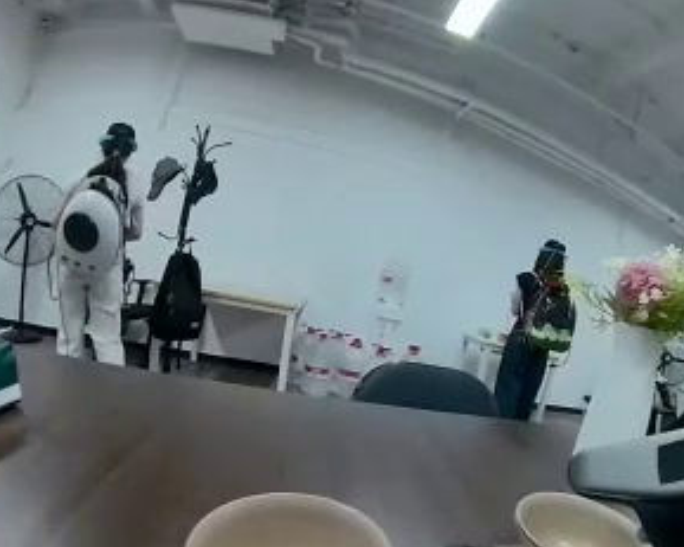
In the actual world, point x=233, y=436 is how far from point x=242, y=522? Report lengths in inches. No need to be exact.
9
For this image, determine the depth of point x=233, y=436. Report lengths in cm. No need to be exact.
41
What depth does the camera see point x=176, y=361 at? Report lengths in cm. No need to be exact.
305
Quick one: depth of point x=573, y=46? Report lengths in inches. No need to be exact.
109
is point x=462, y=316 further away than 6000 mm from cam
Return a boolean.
false
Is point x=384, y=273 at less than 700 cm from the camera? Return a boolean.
true
